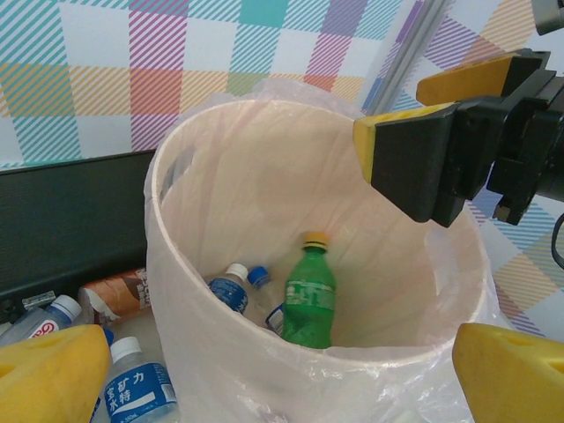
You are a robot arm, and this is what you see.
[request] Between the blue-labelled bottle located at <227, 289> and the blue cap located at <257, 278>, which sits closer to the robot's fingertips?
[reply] The blue-labelled bottle
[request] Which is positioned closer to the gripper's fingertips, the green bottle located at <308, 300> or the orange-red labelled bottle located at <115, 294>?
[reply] The green bottle
